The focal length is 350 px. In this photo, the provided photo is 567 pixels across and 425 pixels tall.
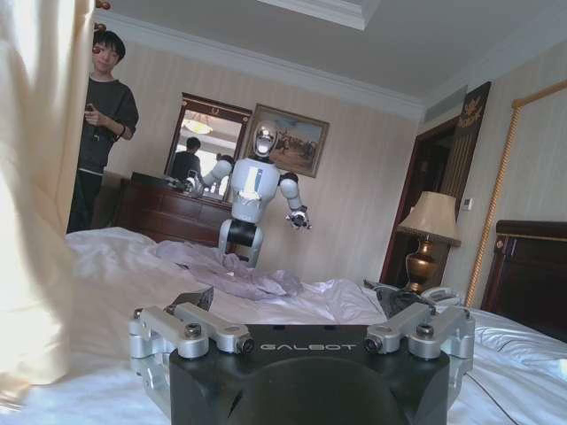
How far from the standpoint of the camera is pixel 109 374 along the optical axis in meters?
0.499

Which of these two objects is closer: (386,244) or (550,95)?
(550,95)

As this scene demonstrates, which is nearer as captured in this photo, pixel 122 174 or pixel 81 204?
pixel 81 204

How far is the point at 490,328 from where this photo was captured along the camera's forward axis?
1388mm

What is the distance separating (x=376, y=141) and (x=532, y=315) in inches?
97.11

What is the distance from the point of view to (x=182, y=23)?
3374mm

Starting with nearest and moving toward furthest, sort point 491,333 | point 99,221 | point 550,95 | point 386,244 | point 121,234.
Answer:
point 491,333 → point 121,234 → point 550,95 → point 99,221 → point 386,244

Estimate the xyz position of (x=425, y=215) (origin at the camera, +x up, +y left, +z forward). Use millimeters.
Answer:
(-6, -1002, 2381)

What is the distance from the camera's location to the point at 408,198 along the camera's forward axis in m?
3.641

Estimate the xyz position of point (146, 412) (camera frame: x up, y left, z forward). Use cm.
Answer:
(-25.2, 17.0, 43.8)

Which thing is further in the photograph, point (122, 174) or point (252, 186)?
point (122, 174)

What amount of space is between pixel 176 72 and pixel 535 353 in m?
3.714

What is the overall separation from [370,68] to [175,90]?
6.554 feet

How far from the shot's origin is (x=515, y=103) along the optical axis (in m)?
2.201

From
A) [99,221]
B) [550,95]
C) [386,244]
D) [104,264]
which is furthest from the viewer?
[386,244]

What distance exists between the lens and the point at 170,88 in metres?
3.632

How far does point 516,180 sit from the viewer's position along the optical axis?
2051mm

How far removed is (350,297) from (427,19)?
2.181 meters

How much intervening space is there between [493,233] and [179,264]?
6.189ft

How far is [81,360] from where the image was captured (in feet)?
1.693

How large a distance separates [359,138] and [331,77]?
28.11 inches

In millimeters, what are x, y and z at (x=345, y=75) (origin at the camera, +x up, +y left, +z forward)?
(1464, -695, 3637)

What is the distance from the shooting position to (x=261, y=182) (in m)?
2.063
